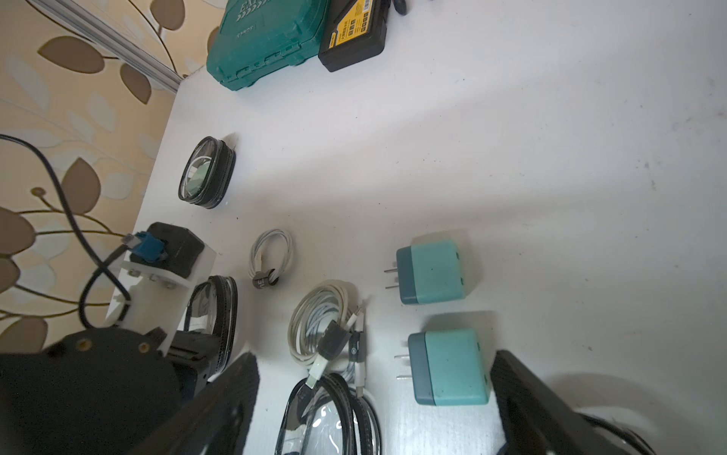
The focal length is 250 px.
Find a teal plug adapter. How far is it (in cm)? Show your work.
Location: (428, 262)
Endpoints: (398, 276), (460, 268)
Size in the image = √((460 - 398)² + (276 - 268)²) = 63 px
True size ≈ 4.6 cm
Depth = focal length × true size / size in the image = 250 × 4.6 / 63 = 18.3 cm
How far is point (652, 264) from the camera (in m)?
0.15
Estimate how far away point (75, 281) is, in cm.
52.5
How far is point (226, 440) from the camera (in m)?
0.08
